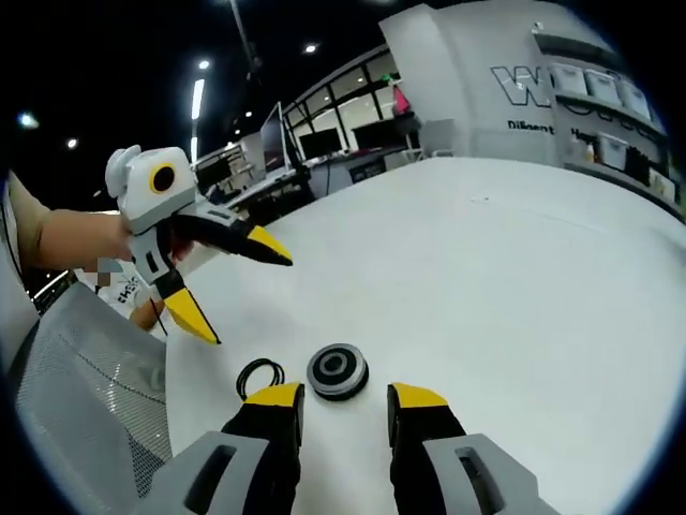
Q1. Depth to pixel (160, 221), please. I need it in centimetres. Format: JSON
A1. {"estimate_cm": 15.6}

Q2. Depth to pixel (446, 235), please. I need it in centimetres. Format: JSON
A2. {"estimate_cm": 29.1}

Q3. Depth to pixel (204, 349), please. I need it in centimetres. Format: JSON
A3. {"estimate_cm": 22.2}

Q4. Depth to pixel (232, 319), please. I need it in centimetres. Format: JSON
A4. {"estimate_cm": 26.1}

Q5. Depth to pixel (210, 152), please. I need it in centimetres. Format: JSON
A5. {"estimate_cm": 371.5}

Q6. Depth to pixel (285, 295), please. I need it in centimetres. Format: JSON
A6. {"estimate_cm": 27.3}

